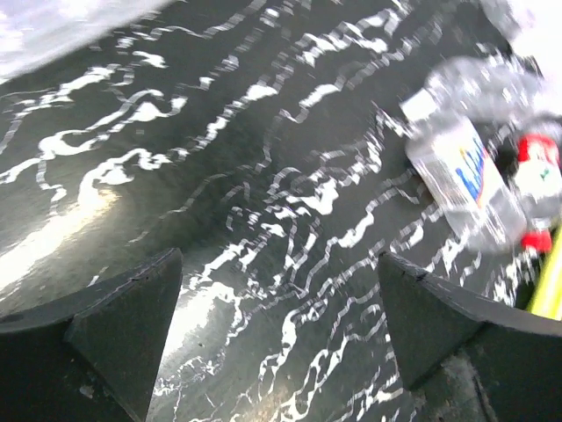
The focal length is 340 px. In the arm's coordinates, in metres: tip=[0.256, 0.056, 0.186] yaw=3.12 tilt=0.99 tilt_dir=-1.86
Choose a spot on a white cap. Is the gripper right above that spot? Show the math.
White cap: pixel (420, 105)
Spot straight below the gripper: (206, 246)
Offset right in the image ≈ 0.208 m
Offset up in the image ≈ 0.149 m
Image right, in the arm's axes = (cos(yaw), sin(yaw)) = (cos(3.12), sin(3.12)) = (-1.000, 0.022)
Image up, in the arm's axes = (-sin(yaw), cos(yaw)) = (-0.022, -1.000)
Move = offset right × image right + offset up × image up = 0.208 × (-1.000, 0.022) + 0.149 × (-0.022, -1.000) = (-0.211, -0.144) m
Target = tip + move = (0.256, 0.056) + (-0.211, -0.144) = (0.045, -0.088) m
Length of the move = √((-0.211)² + (-0.144)²) = 0.255 m
Lined up (within 0.02 m)? 0.255 ≥ 0.02, so no
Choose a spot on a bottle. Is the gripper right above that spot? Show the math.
Bottle: pixel (445, 149)
Spot straight below the gripper: (206, 246)
Offset right in the image ≈ 0.227 m
Offset up in the image ≈ 0.100 m
Image right, in the arm's axes = (cos(yaw), sin(yaw)) = (cos(3.12), sin(3.12)) = (-1.000, 0.022)
Image up, in the arm's axes = (-sin(yaw), cos(yaw)) = (-0.022, -1.000)
Move = offset right × image right + offset up × image up = 0.227 × (-1.000, 0.022) + 0.100 × (-0.022, -1.000) = (-0.229, -0.095) m
Target = tip + move = (0.256, 0.056) + (-0.229, -0.095) = (0.027, -0.039) m
Length of the move = √((-0.229)² + (-0.095)²) = 0.248 m
Lined up (within 0.02 m)? 0.248 ≥ 0.02, so no
